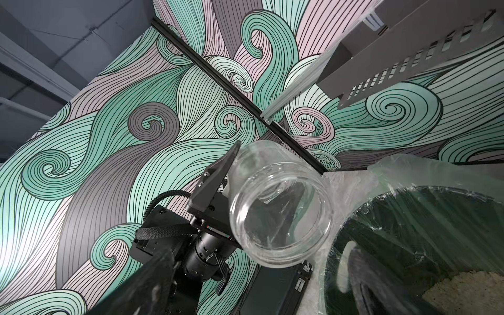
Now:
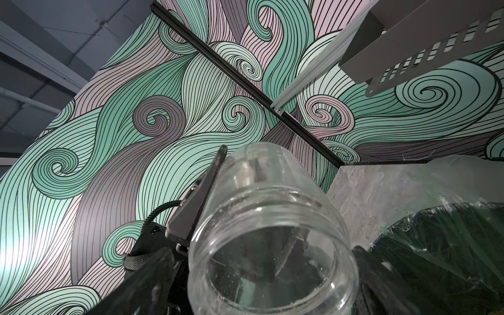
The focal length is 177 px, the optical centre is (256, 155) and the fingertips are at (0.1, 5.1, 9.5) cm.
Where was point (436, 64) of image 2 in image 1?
[384, 86]
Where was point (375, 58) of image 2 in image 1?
[344, 78]
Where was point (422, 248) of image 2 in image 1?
[378, 227]
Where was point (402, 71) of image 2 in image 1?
[363, 91]
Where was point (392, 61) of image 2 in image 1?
[356, 81]
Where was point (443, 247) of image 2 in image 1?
[394, 226]
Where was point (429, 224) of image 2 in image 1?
[382, 207]
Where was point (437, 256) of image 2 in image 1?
[391, 234]
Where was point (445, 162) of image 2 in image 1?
[393, 159]
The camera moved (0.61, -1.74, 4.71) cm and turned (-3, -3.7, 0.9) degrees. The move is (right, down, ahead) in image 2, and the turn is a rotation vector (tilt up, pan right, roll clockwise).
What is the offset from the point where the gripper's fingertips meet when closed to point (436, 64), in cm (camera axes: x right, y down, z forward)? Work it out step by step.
In image 1: (384, 86)
Lens distortion: small
Without the rotation = (384, 86) rotated by (3, 3.7, -0.9) degrees = (404, 69)
Parallax in x = 404 - 436 = -32 px
Pixels from centre = 404 - 256 = 148 px
Depth = (focal length * move right - pixels from centre * move ahead) / parallax = (177 * 0.61 - 148 * 4.71) / (-32) = (107.97 - 697.08) / (-32) = -589.11 / (-32) = 18.4 cm
Right of the camera ≈ 18.8 cm
Down from the camera ≈ -8.9 cm
From the fingertips = (right, down, depth) - fingertips = (18.8, -8.9, 18.4) - (0.1, 5.1, 9.5) = (18.7, -14.0, 8.9) cm
Between the fingers? no
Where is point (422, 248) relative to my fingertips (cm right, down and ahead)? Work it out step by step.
In image 1: (378, 227)
Lens distortion: small
Without the rotation = (378, 227) rotated by (3, 3.7, -0.9) degrees = (394, 218)
Parallax in y = 218 - 248 = -30 px
Pixels from centre = 218 - 155 = 63 px
Depth = (focal length * move down - pixels from centre * move ahead) / parallax = (177 * (-1.74) - 63 * 4.71) / (-30) = (-307.98 - 296.73) / (-30) = -604.71 / (-30) = 20.2 cm
Right of the camera ≈ 19.0 cm
Down from the camera ≈ 9.9 cm
From the fingertips = (right, down, depth) - fingertips = (19.0, 9.9, 20.2) - (0.1, 5.1, 9.5) = (18.9, 4.8, 10.7) cm
Between the fingers? no
